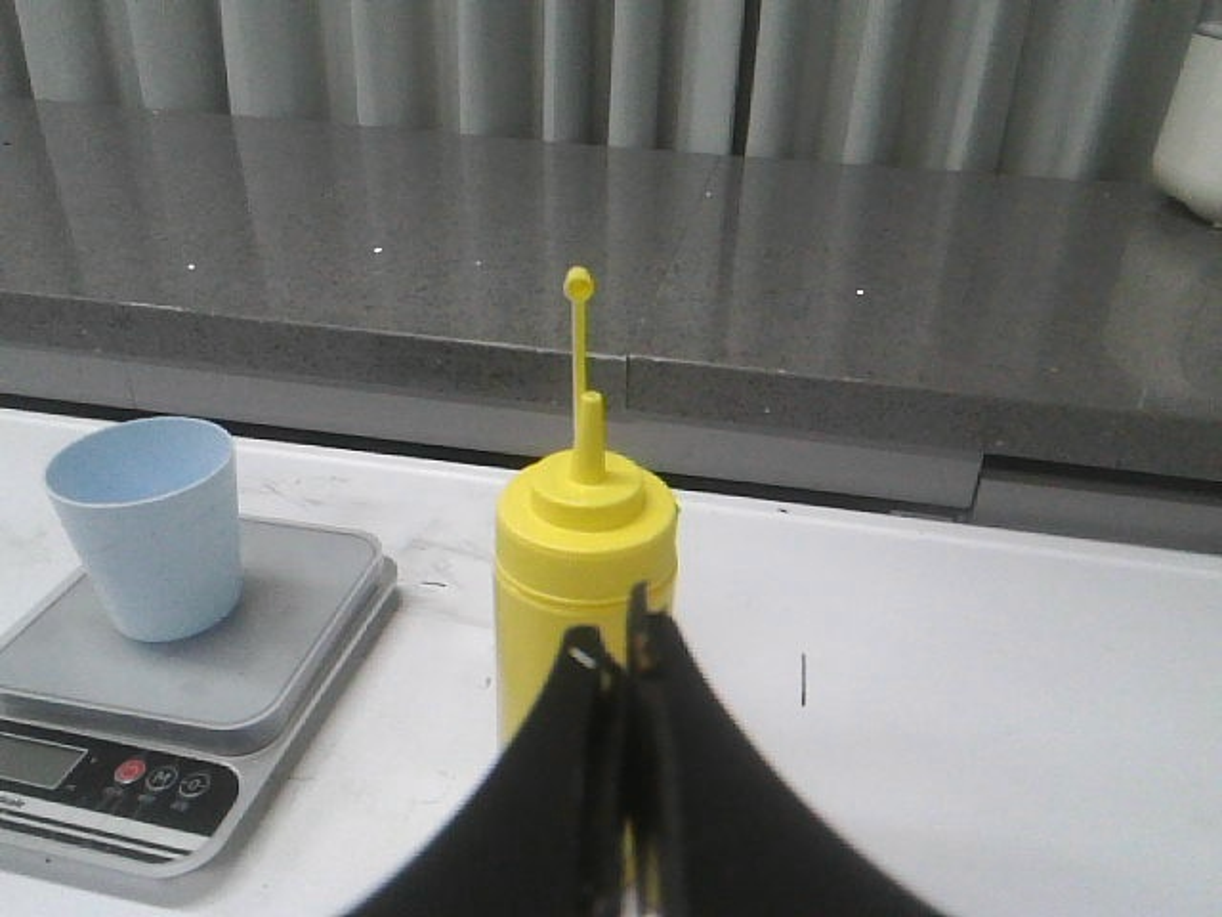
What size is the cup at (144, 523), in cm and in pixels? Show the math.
Actual size ≈ 9.9 cm
Edges: (136, 421), (154, 640)
Size in the image = sqrt((154 - 136)^2 + (640 - 421)^2) = 220 px
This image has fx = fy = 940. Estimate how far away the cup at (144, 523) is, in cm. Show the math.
Distance = focal length * actual size / size in the image = 940 * 9.9 / 220 = 42.3 cm
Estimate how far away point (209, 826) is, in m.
0.365
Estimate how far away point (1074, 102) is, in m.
1.000
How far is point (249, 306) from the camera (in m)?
0.642
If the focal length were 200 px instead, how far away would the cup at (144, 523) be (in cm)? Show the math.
Distance = focal length * actual size / size in the image = 200 * 9.9 / 220 = 9.0 cm
